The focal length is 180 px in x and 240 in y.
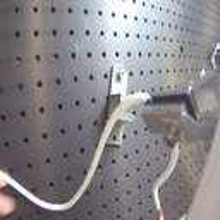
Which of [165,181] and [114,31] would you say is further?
[165,181]

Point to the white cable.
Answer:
(100, 150)

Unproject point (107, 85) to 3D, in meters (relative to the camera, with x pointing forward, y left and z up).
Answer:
(0.264, 0.006, 0.029)

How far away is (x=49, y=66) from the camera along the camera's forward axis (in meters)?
0.21

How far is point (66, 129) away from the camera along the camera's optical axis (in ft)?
0.75

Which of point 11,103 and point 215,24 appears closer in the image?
point 11,103

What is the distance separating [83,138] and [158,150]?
157mm

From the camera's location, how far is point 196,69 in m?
0.42

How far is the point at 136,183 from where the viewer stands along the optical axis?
0.30 m

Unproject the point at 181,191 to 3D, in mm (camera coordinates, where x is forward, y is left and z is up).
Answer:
(378, -160, -138)

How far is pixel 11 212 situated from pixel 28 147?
66 millimetres

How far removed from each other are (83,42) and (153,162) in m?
0.20

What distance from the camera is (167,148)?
345mm

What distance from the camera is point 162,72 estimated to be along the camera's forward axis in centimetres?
33.5

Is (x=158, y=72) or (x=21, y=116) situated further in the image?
(x=158, y=72)

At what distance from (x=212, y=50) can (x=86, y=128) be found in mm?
439

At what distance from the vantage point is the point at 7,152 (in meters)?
0.18

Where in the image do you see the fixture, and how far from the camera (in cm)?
(116, 93), 26.8 cm

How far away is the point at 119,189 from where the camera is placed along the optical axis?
277 millimetres
